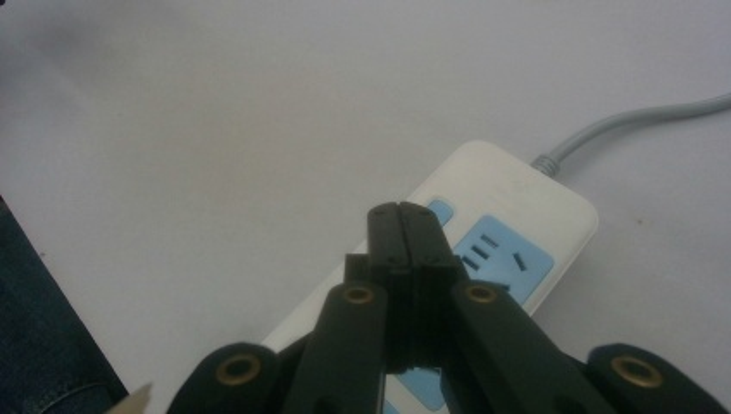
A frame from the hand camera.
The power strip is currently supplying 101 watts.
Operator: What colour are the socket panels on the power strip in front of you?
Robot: Light blue
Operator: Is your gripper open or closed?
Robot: My gripper is closed, with its fingertips together.
Operator: Measure the straight-line distance from the strip at <509, 199> to the surface at <93, 31>. Give it in m.
Robot: Roughly 0.362 m.
Operator: Can you tell me which is farther away, the surface at <342, 188> or the strip at <509, 199>?
Robot: The surface at <342, 188>.
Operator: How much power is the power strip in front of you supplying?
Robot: The power strip is supplying 101 watts.
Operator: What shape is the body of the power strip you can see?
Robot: It is a long rectangle with rounded corners.
